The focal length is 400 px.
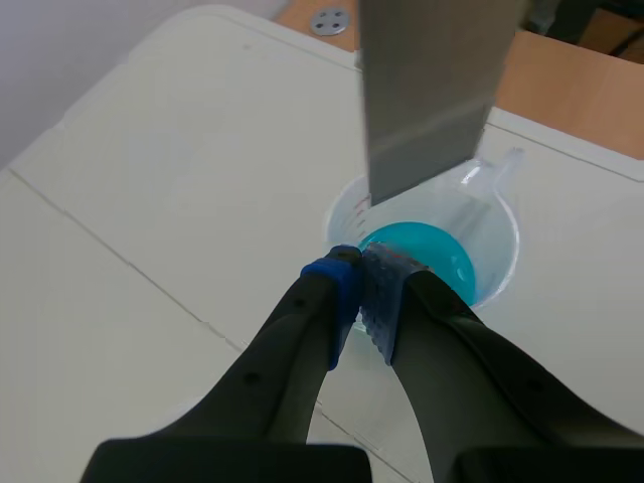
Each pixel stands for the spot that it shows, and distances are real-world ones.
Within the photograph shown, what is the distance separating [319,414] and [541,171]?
0.242 metres

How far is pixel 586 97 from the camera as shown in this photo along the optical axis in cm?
57.6

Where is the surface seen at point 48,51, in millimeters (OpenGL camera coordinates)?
(-343, 246, -486)

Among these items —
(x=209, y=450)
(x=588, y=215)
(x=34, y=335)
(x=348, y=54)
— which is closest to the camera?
(x=209, y=450)

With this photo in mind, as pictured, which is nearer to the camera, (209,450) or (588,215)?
(209,450)

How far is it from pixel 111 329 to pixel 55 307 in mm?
57

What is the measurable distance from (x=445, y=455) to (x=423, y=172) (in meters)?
0.112

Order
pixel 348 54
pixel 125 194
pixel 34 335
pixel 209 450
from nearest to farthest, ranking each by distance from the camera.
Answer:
pixel 209 450
pixel 34 335
pixel 125 194
pixel 348 54

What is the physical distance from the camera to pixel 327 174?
1.086ft

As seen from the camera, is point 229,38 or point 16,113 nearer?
point 229,38

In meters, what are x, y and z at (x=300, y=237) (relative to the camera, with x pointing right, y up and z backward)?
(-0.019, 0.009, -0.310)

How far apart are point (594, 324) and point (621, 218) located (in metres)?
0.083

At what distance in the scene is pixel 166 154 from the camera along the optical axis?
14.43 inches

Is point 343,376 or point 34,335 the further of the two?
point 34,335

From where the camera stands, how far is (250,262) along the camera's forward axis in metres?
0.307

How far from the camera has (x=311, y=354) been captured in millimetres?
79

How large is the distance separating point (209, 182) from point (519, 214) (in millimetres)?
252

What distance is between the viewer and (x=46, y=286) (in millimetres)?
326

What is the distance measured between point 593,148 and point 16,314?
1.564ft

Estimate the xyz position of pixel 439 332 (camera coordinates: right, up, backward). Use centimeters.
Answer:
(2.2, -1.6, -7.6)

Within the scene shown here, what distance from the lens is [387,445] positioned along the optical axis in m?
0.240

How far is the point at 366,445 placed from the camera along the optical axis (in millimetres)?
241

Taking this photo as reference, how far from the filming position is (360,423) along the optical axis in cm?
24.7
